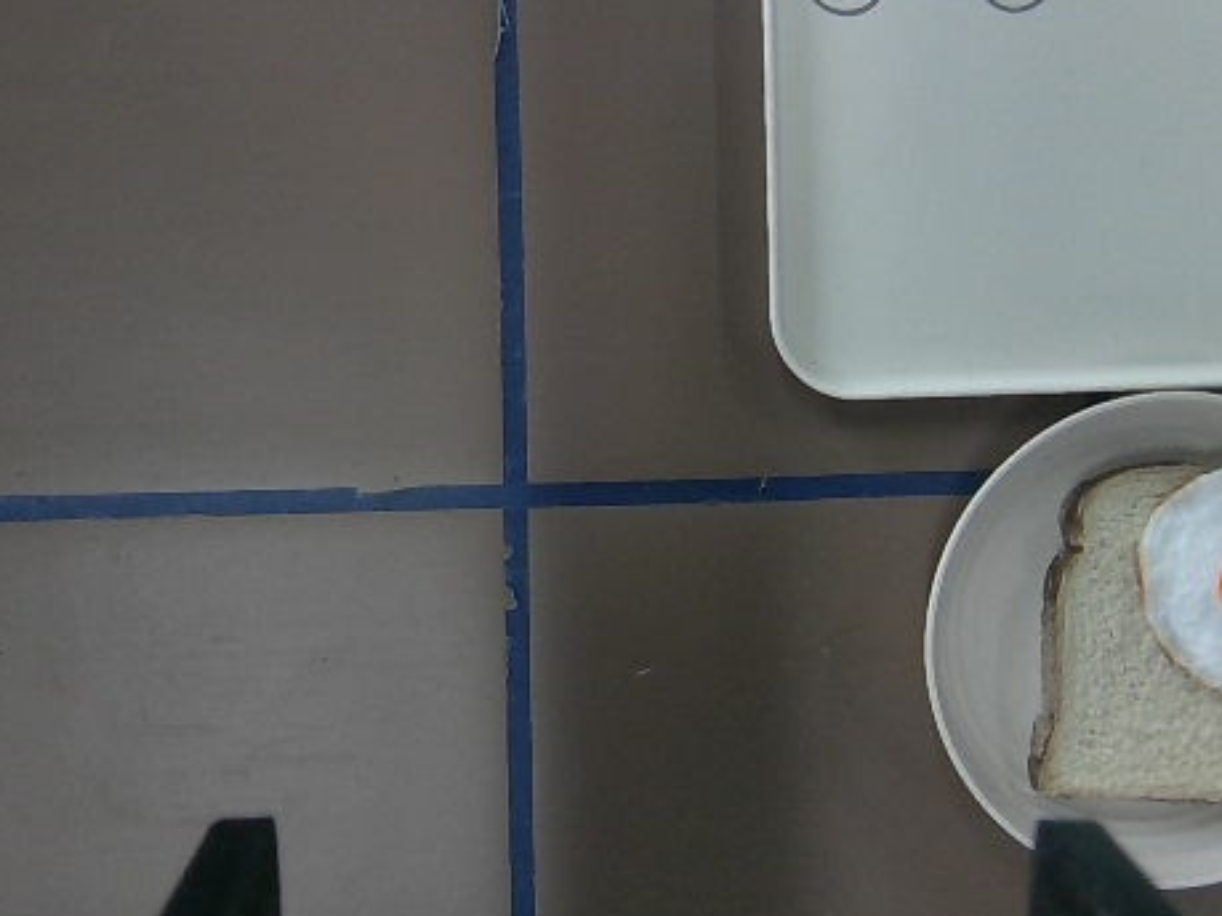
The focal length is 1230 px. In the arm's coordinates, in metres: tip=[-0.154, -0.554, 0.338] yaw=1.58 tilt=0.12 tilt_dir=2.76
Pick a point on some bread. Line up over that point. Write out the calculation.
Bread: pixel (1124, 728)
Spot straight below the gripper: (550, 549)
Offset right in the image ≈ 0.227 m
Offset up in the image ≈ -0.074 m
Image right, in the arm's axes = (cos(yaw), sin(yaw)) = (cos(1.58), sin(1.58)) = (-0.009, 1.000)
Image up, in the arm's axes = (-sin(yaw), cos(yaw)) = (-1.000, -0.009)
Move = offset right × image right + offset up × image up = 0.227 × (-0.009, 1.000) + (-0.074) × (-1.000, -0.009) = (0.072, 0.228) m
Target = tip + move = (-0.154, -0.554) + (0.072, 0.228) = (-0.082, -0.326) m
Distance to move = √(0.072² + 0.228²) = 0.239 m
Lined up to begin with (within 0.02 m)? 0.239 ≥ 0.02, so no
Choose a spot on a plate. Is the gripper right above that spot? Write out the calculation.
Plate: pixel (983, 603)
Spot straight below the gripper: (550, 549)
Offset right in the image ≈ 0.177 m
Offset up in the image ≈ -0.025 m
Image right, in the arm's axes = (cos(yaw), sin(yaw)) = (cos(1.58), sin(1.58)) = (-0.009, 1.000)
Image up, in the arm's axes = (-sin(yaw), cos(yaw)) = (-1.000, -0.009)
Move = offset right × image right + offset up × image up = 0.177 × (-0.009, 1.000) + (-0.025) × (-1.000, -0.009) = (0.023, 0.177) m
Target = tip + move = (-0.154, -0.554) + (0.023, 0.177) = (-0.131, -0.377) m
Distance to move = √(0.023² + 0.177²) = 0.178 m
Lined up (within 0.02 m)? 0.178 ≥ 0.02, so no
